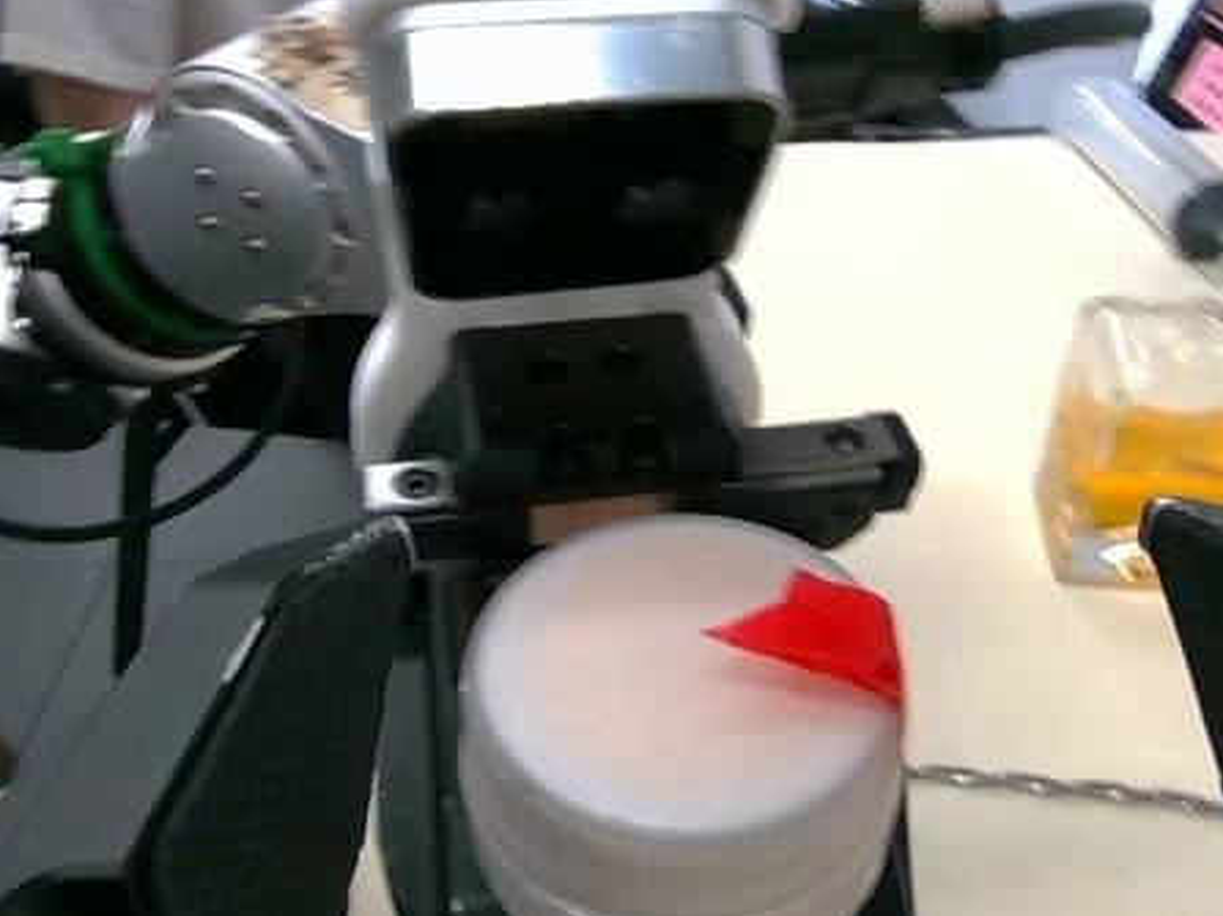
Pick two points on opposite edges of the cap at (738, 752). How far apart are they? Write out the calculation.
True size ≈ 3.7 cm
Edges: (462, 752), (900, 752)
Apparent size = 900 − 462 = 438 px
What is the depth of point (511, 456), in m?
0.131
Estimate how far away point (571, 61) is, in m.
0.101
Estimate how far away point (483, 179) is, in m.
0.109
